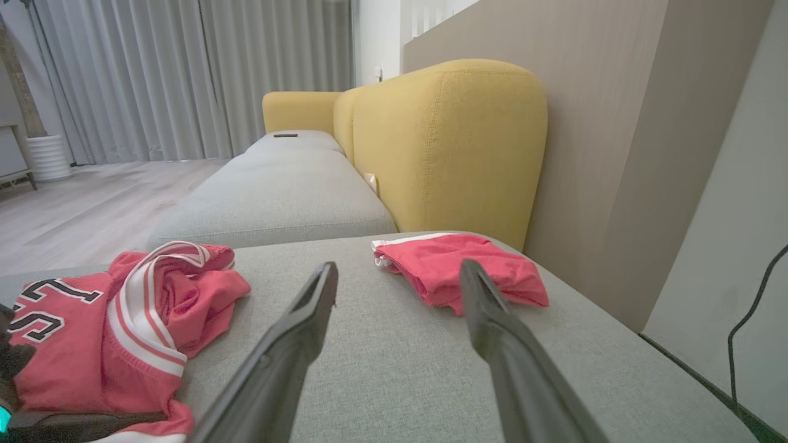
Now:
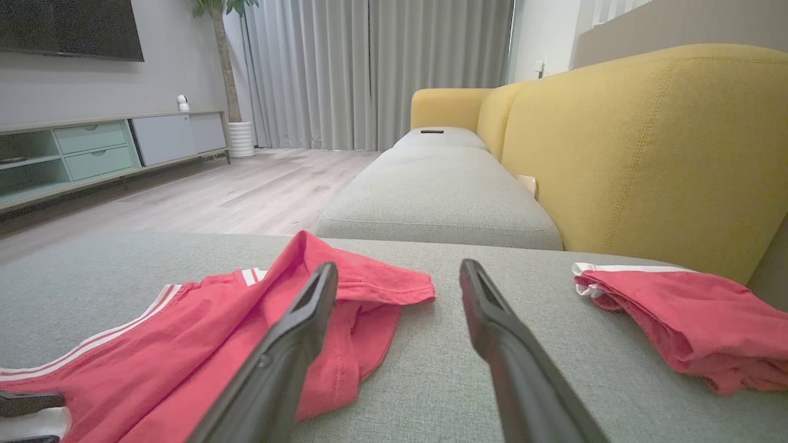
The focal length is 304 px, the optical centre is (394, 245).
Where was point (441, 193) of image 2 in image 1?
[284, 197]
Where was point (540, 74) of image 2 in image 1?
[380, 79]
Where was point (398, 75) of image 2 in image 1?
[245, 77]
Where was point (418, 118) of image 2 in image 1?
[272, 122]
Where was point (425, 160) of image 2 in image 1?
[272, 166]
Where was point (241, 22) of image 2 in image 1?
[29, 14]
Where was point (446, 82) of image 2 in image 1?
[297, 84]
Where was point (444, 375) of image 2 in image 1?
[247, 354]
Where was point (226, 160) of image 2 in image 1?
[31, 185]
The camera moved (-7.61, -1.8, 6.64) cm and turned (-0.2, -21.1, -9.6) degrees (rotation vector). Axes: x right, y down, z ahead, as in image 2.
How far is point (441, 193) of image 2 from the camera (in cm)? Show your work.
In image 1: (284, 197)
Lens distortion: small
Without the rotation = (284, 197) rotated by (0.2, 21.1, 9.6) degrees = (409, 191)
Disparity in x = 409 - 441 = -32 px
Pixels from centre = 409 - 394 = 15 px
Depth = (focal length × move right - pixels from centre × move ahead) / disparity = (304 × (-7.61) - 15 × 6.64) / (-32) = (-2313.44 - 99.6) / (-32) = -2413.04 / (-32) = 75.4 cm
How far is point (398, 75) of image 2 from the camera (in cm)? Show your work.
In image 1: (245, 77)
Lens distortion: small
Without the rotation = (245, 77) rotated by (0.2, 21.1, 9.6) degrees = (393, 78)
Disparity in x = 393 - 398 = -5 px, too small to triangulate
Depth by eye ≈ 342.0 cm
